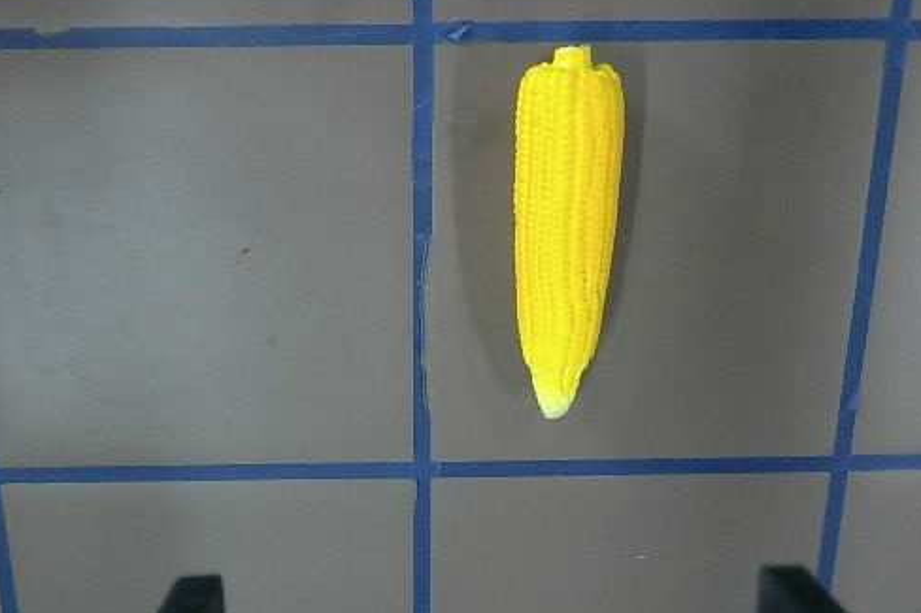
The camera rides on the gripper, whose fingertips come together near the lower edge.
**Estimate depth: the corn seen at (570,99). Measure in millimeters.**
395 millimeters

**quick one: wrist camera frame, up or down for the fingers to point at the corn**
Up

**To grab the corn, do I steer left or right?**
Right

